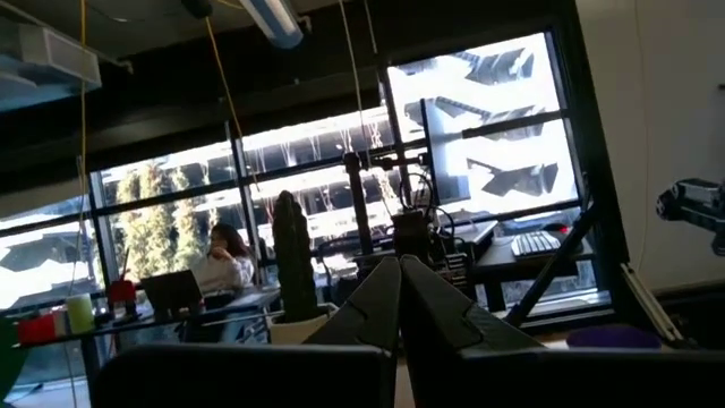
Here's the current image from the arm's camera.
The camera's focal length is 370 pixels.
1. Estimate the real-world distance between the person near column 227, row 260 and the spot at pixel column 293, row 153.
The spot at pixel column 293, row 153 lies at a distance from the person near column 227, row 260 of about 1.30 meters.
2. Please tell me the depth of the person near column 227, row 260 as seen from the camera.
Measured from the camera, the person near column 227, row 260 is 2.45 meters away.
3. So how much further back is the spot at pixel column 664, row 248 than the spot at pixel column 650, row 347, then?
From the camera, the spot at pixel column 664, row 248 is more distant than the spot at pixel column 650, row 347 by 1.95 meters.
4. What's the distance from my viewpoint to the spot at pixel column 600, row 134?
Along the camera's viewing axis, the spot at pixel column 600, row 134 is 0.72 meters out.
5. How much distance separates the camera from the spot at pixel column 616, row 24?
Along the camera's viewing axis, the spot at pixel column 616, row 24 is 2.43 meters out.
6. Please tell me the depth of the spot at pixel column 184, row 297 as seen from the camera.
Relative to the camera, the spot at pixel column 184, row 297 sits at a depth of 2.12 meters.
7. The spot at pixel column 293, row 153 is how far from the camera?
The spot at pixel column 293, row 153 appears at a camera distance of 3.40 meters.
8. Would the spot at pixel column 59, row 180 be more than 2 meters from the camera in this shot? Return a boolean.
True
